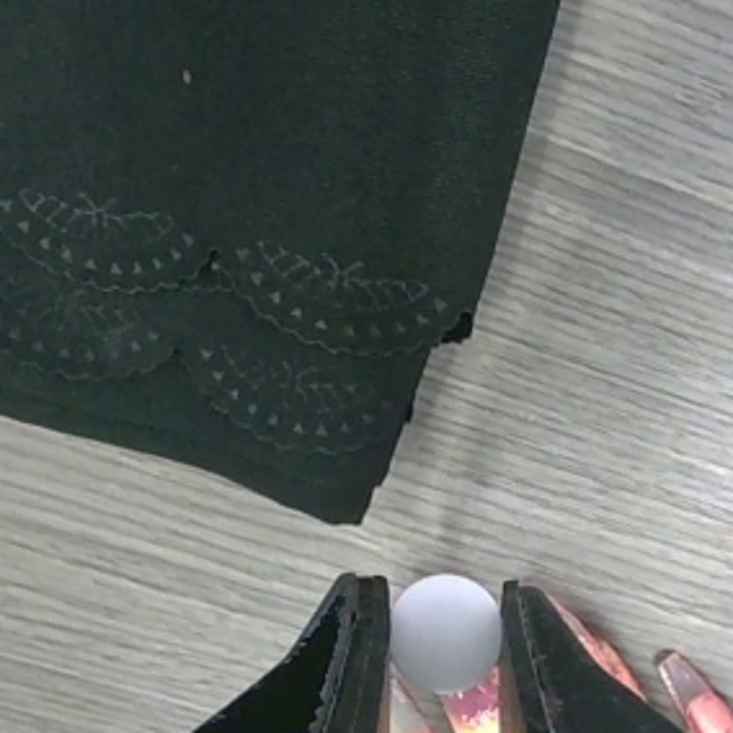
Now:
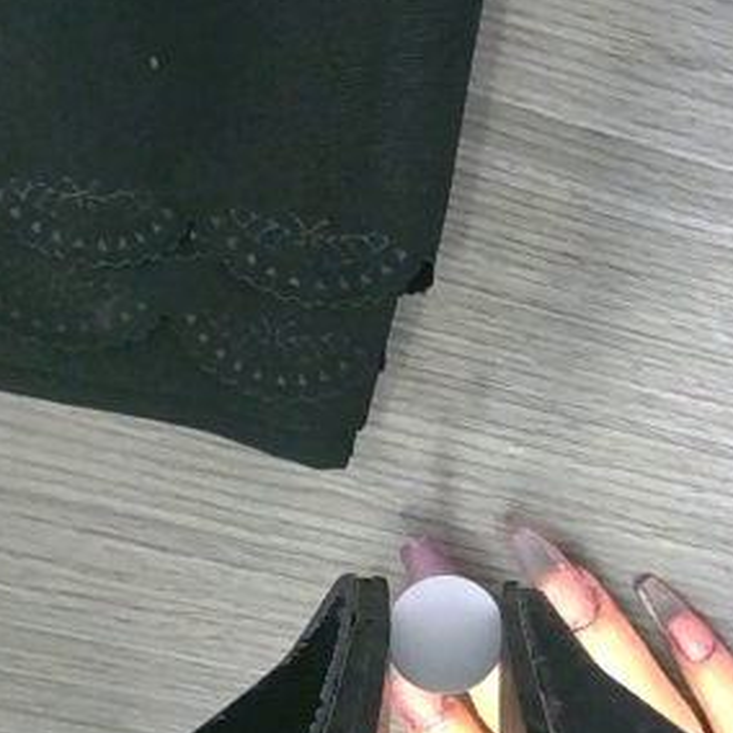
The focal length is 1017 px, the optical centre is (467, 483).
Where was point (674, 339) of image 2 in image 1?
[722, 408]
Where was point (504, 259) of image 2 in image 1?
[547, 311]
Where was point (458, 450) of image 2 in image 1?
[479, 507]
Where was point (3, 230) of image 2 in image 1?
[9, 244]
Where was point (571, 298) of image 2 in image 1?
[615, 357]
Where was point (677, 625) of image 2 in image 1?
[697, 706]
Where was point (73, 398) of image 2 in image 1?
[72, 428]
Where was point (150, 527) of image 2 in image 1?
[145, 564]
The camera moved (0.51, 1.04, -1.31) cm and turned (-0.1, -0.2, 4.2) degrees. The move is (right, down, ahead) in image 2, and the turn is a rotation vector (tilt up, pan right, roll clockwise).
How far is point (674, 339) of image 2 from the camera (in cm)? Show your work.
In image 1: (722, 408)
Lens distortion: small
Without the rotation = (722, 408) rotated by (0.1, 0.2, -4.2) degrees = (720, 388)
Shift in y = 388 - 339 = 49 px
Pixels from centre = 388 - 483 = -95 px
Depth = (focal length * move down - pixels from centre * move ahead) / shift = (1017 * 1.04 - (-95) * (-1.31)) / 49 = (1057.68 - 124.45) / 49 = 933.23 / 49 = 19.0 cm
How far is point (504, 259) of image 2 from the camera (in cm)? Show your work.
In image 1: (547, 311)
Lens distortion: small
Without the rotation = (547, 311) rotated by (0.1, 0.2, -4.2) degrees = (538, 304)
Shift in y = 304 - 259 = 45 px
Pixels from centre = 304 - 483 = -179 px
Depth = (focal length * move down - pixels from centre * move ahead) / shift = (1017 * 1.04 - (-179) * (-1.31)) / 45 = (1057.68 - 234.49) / 45 = 823.19 / 45 = 18.3 cm
